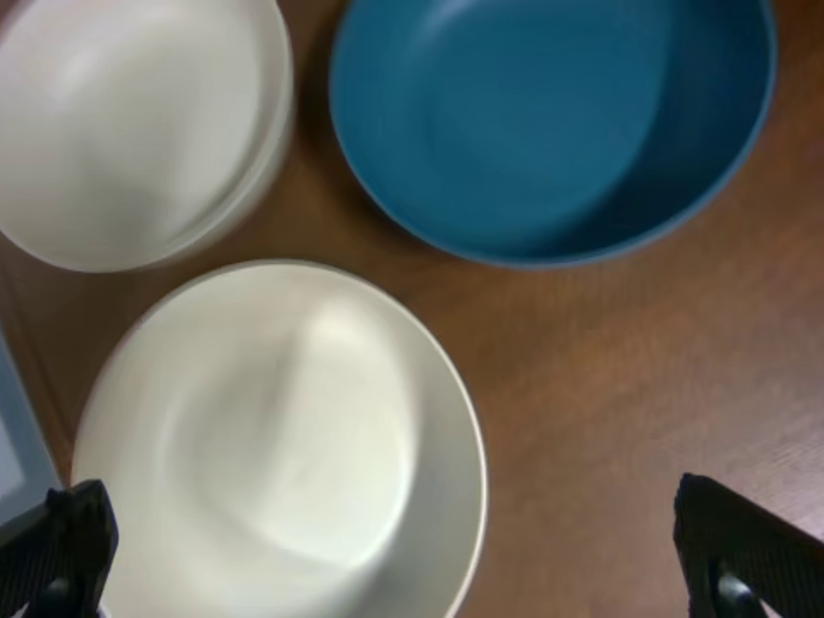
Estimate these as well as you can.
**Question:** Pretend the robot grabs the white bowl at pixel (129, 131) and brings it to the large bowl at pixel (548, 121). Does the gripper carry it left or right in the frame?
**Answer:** right

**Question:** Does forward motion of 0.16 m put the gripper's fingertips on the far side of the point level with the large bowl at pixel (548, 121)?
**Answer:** No

